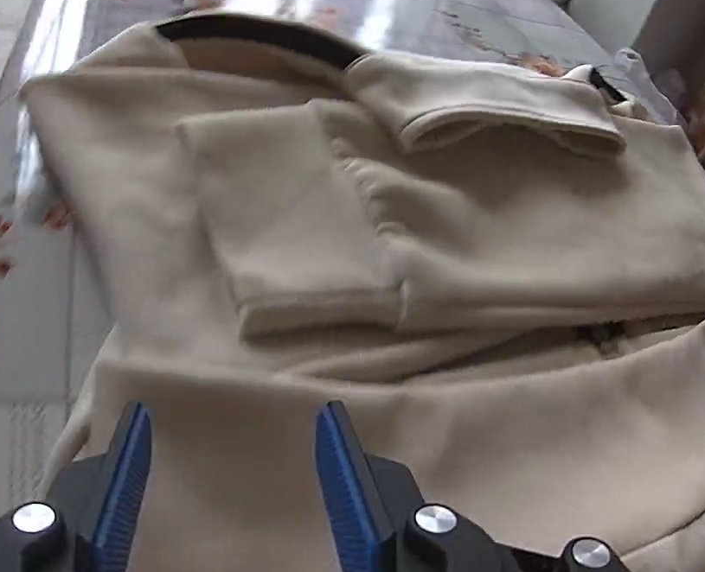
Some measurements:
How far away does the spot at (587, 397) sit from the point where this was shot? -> 0.207 m
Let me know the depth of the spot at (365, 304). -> 0.194 m
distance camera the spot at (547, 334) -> 0.229 m
